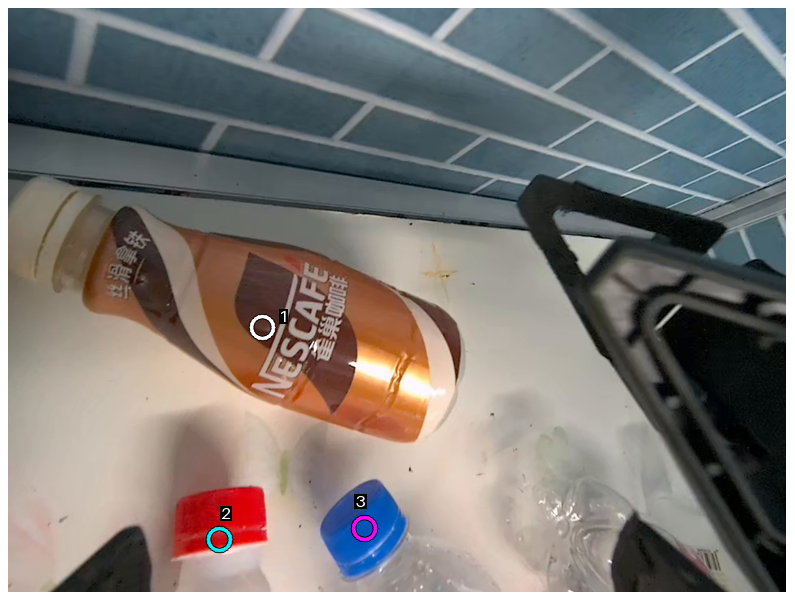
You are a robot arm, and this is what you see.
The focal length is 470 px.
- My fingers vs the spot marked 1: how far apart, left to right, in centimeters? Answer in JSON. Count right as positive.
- {"right_cm": -3.8}
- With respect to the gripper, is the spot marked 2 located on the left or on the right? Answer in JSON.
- {"answer": "left"}
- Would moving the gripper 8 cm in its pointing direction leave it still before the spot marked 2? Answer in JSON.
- {"answer": false}
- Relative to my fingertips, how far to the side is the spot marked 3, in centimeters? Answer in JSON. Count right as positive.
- {"right_cm": -0.4}
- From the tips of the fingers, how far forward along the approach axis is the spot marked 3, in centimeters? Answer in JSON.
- {"answer_cm": 5.5}
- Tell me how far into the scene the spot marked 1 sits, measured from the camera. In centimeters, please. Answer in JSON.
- {"answer_cm": 16.0}
